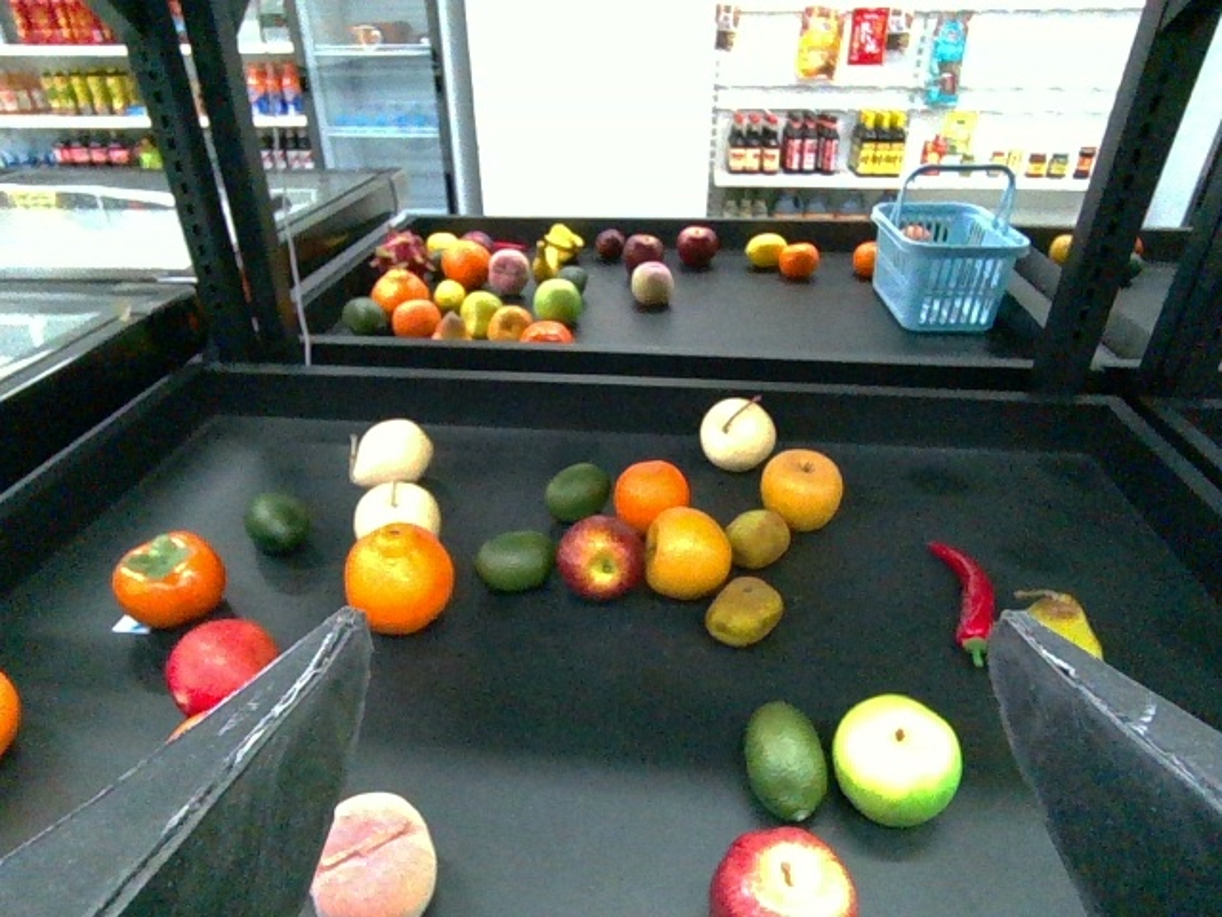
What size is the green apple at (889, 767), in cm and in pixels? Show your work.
Physical size ≈ 8.7 cm
Edges: (852, 805), (940, 717)
Size in pixels = √((940 − 852)² + (805 − 717)²) = 124 px
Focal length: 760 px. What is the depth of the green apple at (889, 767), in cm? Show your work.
Distance from the camera = focal length × physical size / size in pixels = 760 × 8.7 / 124 = 53.3 cm
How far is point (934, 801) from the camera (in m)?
0.503
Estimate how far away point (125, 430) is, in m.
0.905
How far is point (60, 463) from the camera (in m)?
0.816
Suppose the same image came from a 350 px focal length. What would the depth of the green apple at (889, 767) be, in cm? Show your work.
Distance from the camera = focal length × physical size / size in pixels = 350 × 8.7 / 124 = 24.6 cm
